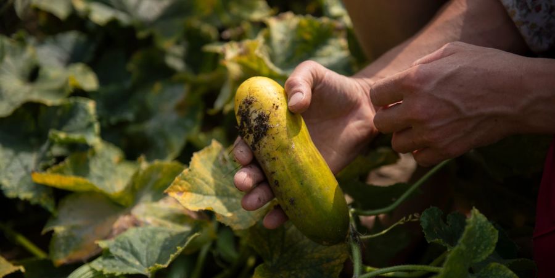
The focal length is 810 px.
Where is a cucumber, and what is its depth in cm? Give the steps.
Location: (291, 162)
Edge pixels: (246, 80), (337, 242)
Span in the image = √((337 − 246)² + (242 − 80)²) = 186 px
Physical span ≈ 17.6 cm
Depth = focal length × physical span / span in the image = 810 × 17.6 / 186 = 76.6 cm
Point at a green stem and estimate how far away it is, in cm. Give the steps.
Location: (404, 195)
Edge pixels: (357, 214), (449, 160)
Span in the image = √((449 − 357)² + (214 − 160)²) = 107 px
Physical span ≈ 11.0 cm
Depth = focal length × physical span / span in the image = 810 × 11.0 / 107 = 83.3 cm
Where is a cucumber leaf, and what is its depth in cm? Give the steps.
Location: (214, 188)
Edge pixels: (189, 164), (252, 225)
Span in the image = √((252 − 189)² + (225 − 164)²) = 88 px
Physical span ≈ 9.0 cm
Depth = focal length × physical span / span in the image = 810 × 9.0 / 88 = 82.8 cm
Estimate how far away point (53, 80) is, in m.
1.029
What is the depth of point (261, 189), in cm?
78.3
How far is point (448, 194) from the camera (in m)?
1.015
